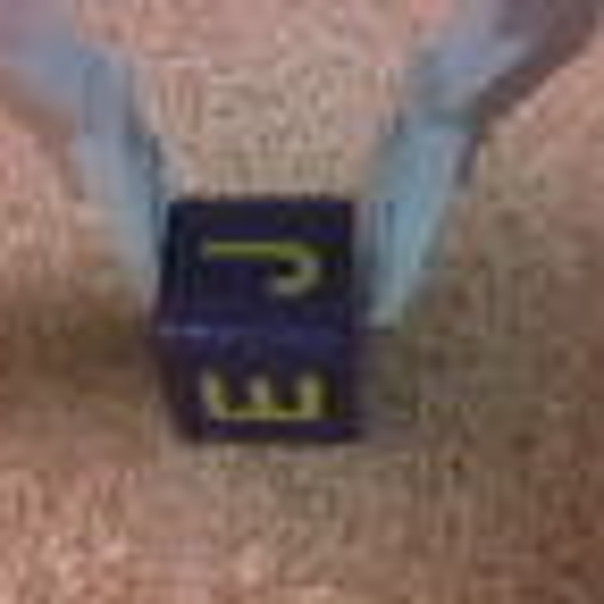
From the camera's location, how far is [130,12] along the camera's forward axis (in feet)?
0.87

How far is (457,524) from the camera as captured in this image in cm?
16.1

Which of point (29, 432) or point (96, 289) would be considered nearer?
point (29, 432)

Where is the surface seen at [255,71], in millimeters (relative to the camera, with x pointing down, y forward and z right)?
(-65, 246, -13)

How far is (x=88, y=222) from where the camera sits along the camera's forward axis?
0.21 meters

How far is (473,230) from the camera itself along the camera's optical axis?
8.07 inches

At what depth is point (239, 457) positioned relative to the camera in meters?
0.17

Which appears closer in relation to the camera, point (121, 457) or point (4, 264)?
point (121, 457)

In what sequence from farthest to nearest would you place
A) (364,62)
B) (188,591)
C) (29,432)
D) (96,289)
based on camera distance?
(364,62) → (96,289) → (29,432) → (188,591)

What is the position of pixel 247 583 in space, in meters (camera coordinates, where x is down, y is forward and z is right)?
(0.049, 0.157, -0.010)

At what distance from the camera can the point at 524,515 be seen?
0.16 metres

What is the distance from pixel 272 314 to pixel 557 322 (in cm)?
6.7

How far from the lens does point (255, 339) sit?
0.15 meters

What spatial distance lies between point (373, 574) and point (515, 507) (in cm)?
2.9

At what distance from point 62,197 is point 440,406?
107 millimetres

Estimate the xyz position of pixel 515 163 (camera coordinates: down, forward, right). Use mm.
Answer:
(-34, 218, 53)

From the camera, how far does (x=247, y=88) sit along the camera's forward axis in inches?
9.50

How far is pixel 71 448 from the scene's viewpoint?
0.572 feet

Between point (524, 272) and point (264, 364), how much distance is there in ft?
0.23

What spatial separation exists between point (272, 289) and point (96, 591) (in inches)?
2.42

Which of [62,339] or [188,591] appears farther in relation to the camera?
[62,339]

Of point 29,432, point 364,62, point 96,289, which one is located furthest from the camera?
point 364,62

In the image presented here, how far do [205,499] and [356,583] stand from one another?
0.105 ft
